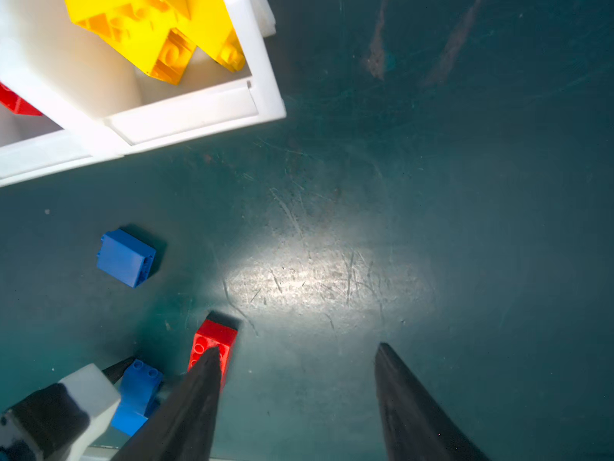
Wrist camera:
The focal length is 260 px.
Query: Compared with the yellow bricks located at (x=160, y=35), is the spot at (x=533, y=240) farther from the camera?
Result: yes
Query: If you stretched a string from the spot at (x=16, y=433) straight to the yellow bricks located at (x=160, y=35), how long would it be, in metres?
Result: 0.222
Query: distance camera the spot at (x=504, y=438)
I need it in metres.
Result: 0.238
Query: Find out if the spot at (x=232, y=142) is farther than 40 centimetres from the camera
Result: no
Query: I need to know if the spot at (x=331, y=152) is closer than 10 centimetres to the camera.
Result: no
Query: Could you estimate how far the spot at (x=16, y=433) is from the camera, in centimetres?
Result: 13.8
